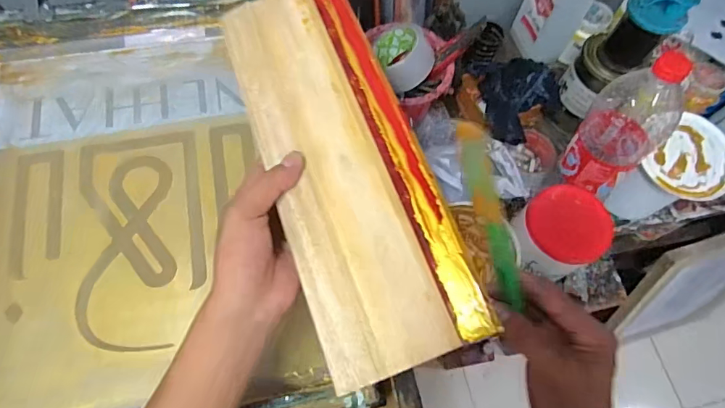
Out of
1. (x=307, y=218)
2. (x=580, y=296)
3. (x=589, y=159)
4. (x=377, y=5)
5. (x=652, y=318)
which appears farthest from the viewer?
(x=652, y=318)

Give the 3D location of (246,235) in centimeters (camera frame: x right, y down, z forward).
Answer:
(-8.4, 2.3, 32.2)

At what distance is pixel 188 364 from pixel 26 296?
0.934 feet

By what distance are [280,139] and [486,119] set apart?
0.469m

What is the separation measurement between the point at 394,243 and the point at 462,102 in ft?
1.792

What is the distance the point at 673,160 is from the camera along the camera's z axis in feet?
2.009

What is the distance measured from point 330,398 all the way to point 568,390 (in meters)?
0.207

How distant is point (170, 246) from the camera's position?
0.511 metres

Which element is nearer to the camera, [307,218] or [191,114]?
[307,218]

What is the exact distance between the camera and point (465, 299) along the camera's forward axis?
11.77 inches

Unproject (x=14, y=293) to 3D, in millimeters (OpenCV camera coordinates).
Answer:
(-368, 95, 469)

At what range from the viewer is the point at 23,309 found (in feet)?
1.527

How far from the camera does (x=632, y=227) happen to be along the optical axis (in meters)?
0.732

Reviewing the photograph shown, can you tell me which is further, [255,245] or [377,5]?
[377,5]

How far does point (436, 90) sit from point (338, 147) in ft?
1.124

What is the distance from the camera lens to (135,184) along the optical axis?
1.741 ft

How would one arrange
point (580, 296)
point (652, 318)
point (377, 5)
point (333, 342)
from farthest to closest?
point (652, 318), point (377, 5), point (580, 296), point (333, 342)

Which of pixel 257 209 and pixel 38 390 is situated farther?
pixel 38 390

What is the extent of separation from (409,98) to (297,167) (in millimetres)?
347

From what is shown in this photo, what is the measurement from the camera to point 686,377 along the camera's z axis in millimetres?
1429

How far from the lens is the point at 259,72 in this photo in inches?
15.45

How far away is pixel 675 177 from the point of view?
23.82 inches

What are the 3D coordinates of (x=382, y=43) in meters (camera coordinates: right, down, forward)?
(0.031, -0.252, 0.694)
